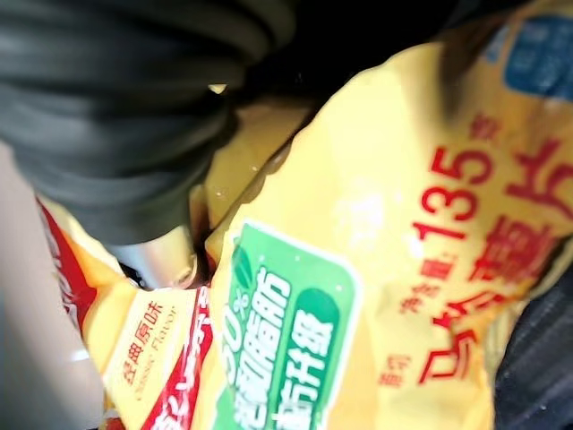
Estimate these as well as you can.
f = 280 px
Estimate depth: the surface at (284, 266). Roughly is fine.
Answer:
6 centimeters
depth from camera for the surface at (475, 165)
Roughly is fine.
Answer:
5 centimeters
What's the z-distance of the surface at (289, 292) from the camera? Roughly is fine.
Answer:
6 centimeters
i need the depth for the surface at (306, 284)
Roughly is fine.
Answer:
6 centimeters
From the camera, how far is the surface at (257, 245)? Roughly is fine.
Answer:
7 centimeters
How far is the surface at (431, 377) to the surface at (284, 266)? Roughly is fine.
Answer:
4 centimeters
